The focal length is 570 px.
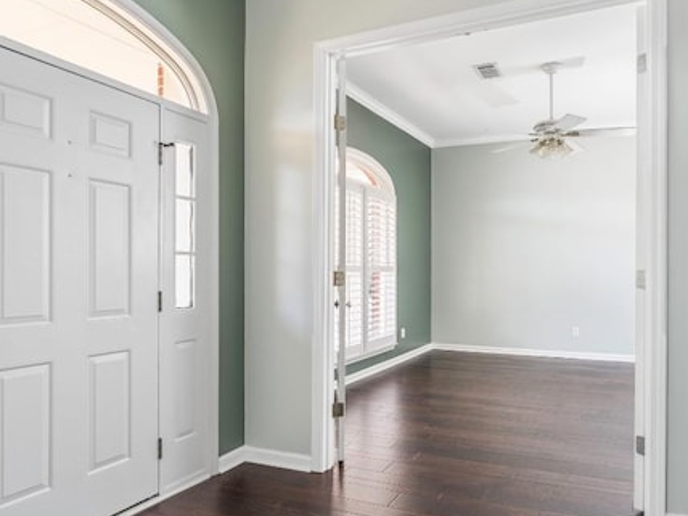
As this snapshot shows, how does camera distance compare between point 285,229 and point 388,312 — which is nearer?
point 285,229

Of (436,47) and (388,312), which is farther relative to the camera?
(388,312)

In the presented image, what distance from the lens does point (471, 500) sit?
9.87 feet

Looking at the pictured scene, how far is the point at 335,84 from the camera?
3.50 meters

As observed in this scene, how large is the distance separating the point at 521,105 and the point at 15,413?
19.6 ft

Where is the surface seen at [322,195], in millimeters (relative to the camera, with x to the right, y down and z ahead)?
(-134, -367, 3383)

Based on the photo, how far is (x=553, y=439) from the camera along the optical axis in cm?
412

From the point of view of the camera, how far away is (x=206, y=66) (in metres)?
3.27

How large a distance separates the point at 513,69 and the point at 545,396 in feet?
9.90

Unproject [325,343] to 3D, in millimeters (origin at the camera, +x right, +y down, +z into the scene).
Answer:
(-115, 508, 3395)

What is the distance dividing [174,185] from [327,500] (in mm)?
1848

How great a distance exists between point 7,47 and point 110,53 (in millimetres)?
718

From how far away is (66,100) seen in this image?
2395 mm

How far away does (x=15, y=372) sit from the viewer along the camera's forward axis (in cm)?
217

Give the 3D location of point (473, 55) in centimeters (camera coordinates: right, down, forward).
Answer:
(107, -169, 496)

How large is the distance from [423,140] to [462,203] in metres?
1.08

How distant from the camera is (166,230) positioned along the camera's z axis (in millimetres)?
2960

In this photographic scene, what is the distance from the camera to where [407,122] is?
735 cm

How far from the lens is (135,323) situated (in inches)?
109

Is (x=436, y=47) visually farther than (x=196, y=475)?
Yes

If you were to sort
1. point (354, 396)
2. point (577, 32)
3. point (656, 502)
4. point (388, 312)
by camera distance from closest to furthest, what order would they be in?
1. point (656, 502)
2. point (577, 32)
3. point (354, 396)
4. point (388, 312)

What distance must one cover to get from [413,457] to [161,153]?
2.41 m

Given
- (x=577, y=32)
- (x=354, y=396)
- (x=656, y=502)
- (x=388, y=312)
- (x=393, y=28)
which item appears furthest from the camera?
(x=388, y=312)
